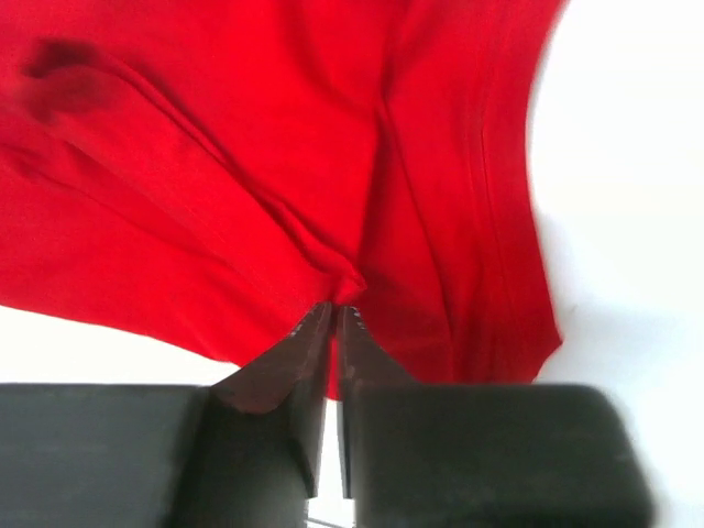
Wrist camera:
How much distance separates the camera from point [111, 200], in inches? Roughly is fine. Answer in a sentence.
Point [111, 200] lies at roughly 8 inches from the camera.

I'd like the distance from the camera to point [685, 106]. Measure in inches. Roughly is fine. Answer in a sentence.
Point [685, 106] sits 5 inches from the camera.

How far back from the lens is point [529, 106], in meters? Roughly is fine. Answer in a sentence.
Point [529, 106] is at a depth of 0.14 meters.

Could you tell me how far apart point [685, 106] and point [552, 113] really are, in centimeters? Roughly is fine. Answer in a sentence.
The Euclidean distance from point [685, 106] to point [552, 113] measures 4 centimeters.

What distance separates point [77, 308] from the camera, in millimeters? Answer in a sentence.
From where the picture was taken, point [77, 308] is about 244 millimeters away.

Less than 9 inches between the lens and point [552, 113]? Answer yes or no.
Yes

